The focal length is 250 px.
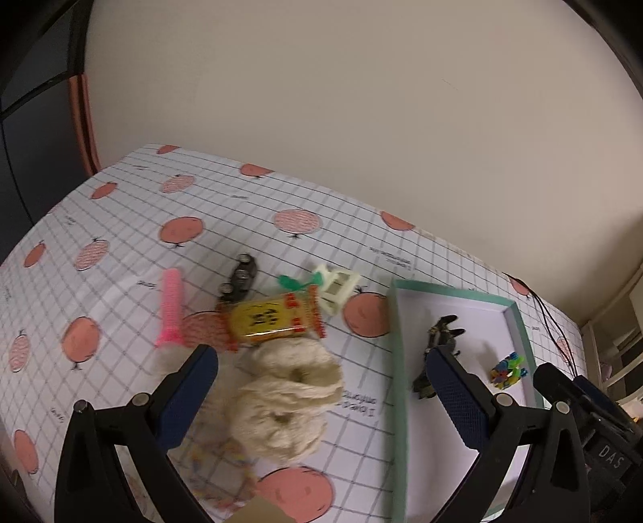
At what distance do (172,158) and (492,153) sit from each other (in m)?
0.67

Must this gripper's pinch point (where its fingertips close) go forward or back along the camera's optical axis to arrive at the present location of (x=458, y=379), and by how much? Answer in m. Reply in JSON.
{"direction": "back", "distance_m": 0.054}

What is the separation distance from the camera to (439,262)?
371 mm

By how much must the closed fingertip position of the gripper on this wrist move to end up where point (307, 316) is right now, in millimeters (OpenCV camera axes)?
(-12, 4, 108)

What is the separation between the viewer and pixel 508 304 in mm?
309

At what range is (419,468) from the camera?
0.566ft

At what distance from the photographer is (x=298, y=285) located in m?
0.27

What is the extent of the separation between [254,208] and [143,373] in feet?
0.95

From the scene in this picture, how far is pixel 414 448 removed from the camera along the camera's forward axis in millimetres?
186

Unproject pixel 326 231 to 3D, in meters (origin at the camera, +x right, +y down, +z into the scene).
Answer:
(0.009, -0.067, 0.366)

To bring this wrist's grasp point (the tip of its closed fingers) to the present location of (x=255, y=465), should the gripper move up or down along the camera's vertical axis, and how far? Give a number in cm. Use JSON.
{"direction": "down", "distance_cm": 12.8}

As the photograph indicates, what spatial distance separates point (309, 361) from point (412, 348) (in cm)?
12.3

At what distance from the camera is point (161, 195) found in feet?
1.20

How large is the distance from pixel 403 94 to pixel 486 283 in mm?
353

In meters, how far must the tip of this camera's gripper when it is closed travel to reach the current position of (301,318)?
0.11

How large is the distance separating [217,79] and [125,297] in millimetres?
505

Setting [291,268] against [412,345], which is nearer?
[412,345]

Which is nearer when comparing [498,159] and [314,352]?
[314,352]

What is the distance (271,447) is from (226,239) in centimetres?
26.3

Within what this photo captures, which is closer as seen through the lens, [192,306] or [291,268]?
[192,306]

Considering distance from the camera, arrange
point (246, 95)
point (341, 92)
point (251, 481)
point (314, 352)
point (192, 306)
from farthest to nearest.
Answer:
point (246, 95), point (341, 92), point (192, 306), point (314, 352), point (251, 481)

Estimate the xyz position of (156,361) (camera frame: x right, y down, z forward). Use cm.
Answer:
(-16.7, 8.6, 20.1)

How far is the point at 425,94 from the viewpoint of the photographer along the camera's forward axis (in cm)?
29.8

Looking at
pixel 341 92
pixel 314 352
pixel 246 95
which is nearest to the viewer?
pixel 314 352

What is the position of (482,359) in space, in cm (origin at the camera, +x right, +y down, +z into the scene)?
(21.4, 10.9, 26.2)

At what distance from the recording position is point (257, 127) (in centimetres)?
44.5

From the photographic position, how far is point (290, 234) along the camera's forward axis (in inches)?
13.73
